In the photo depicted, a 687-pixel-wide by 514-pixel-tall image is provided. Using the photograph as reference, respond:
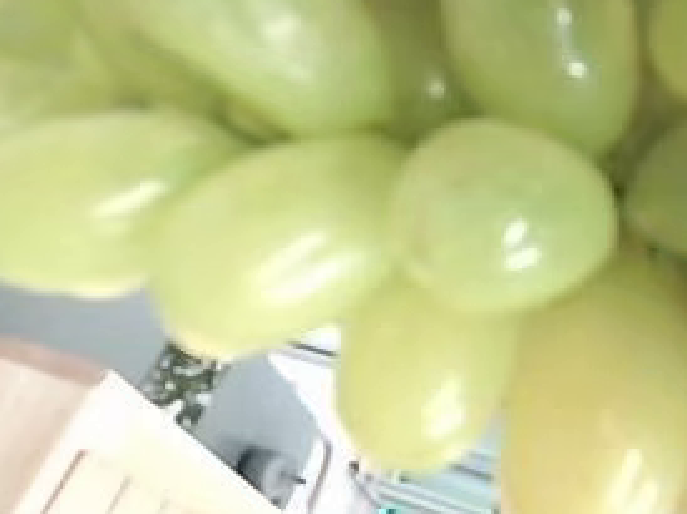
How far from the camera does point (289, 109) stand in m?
0.076

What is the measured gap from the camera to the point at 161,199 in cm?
7.8

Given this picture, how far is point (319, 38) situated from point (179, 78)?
15mm

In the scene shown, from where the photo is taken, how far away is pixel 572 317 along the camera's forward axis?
0.073 metres

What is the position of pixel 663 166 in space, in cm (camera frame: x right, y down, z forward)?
(3.3, -0.9, 7.3)

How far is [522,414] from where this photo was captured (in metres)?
0.077

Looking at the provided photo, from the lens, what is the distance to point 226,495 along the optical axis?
562 mm

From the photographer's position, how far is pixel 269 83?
0.074 metres

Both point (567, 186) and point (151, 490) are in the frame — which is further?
point (151, 490)

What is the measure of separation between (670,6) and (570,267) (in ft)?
0.094

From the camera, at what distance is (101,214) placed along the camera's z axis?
0.251 ft

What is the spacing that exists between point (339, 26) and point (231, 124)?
0.015 metres

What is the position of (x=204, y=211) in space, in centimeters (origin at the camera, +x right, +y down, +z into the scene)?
(-1.3, -0.4, 7.6)

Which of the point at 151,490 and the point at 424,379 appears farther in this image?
the point at 151,490

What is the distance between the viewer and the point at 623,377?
72 mm

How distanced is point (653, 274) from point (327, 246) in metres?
0.033

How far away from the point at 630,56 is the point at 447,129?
2.0 centimetres

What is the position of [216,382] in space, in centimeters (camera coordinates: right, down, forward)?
(-10.9, 11.1, 73.8)

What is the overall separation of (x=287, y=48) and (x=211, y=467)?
453 mm

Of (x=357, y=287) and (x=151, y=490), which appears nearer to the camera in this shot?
(x=357, y=287)

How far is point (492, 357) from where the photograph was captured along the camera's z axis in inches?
3.04
